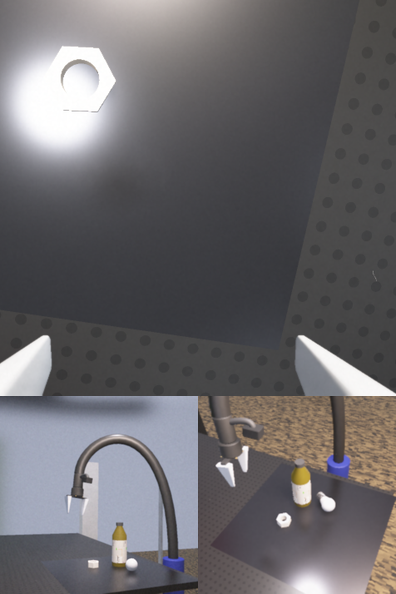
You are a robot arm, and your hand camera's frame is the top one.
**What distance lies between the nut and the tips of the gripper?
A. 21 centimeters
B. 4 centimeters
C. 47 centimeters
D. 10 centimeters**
A.

